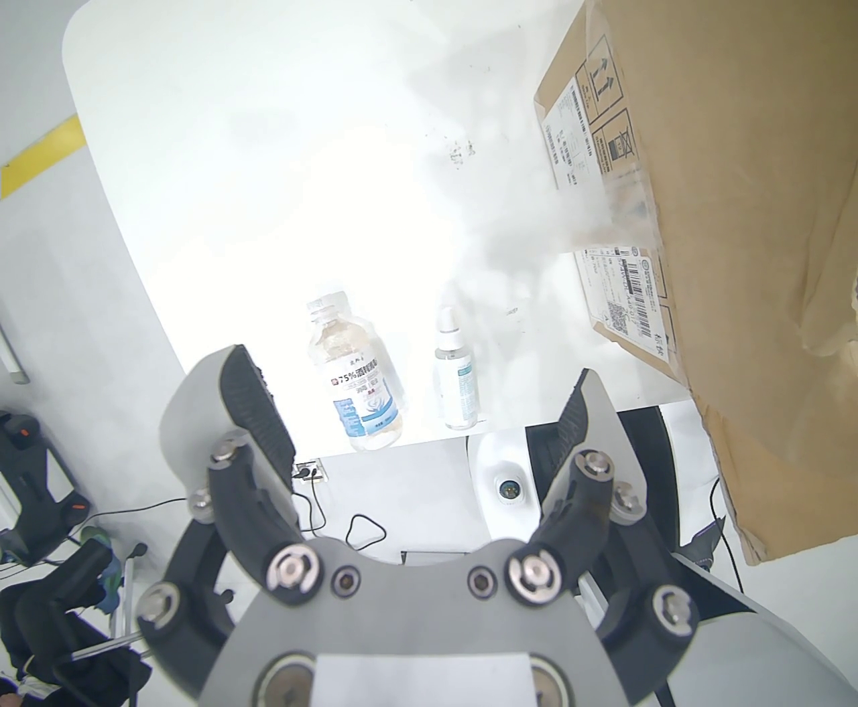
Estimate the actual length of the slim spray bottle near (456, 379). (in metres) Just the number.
0.141
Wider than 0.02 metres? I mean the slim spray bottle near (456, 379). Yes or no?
Yes
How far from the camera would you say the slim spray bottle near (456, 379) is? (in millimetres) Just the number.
348
